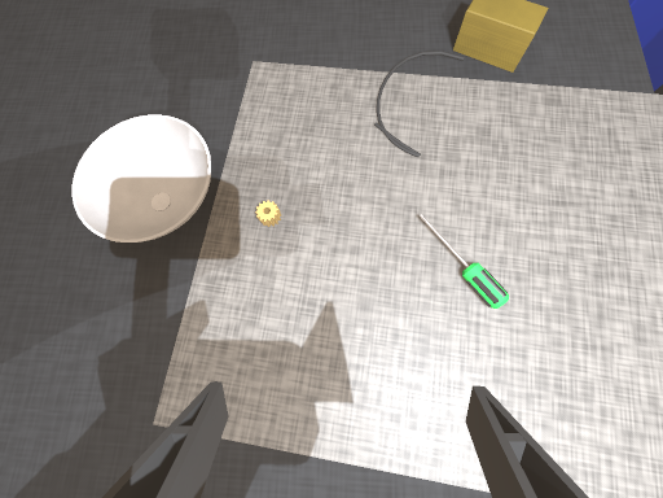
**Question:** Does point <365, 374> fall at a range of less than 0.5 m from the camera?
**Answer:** Yep

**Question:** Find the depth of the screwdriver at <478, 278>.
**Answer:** 0.310 m

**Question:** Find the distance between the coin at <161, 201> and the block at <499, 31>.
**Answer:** 0.408 m

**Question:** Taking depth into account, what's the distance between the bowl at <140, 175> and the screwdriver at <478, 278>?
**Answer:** 0.374 m

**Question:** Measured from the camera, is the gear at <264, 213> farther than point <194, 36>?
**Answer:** Nope

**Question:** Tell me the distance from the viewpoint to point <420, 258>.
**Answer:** 0.338 m

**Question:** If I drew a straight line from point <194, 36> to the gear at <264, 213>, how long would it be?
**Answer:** 0.278 m

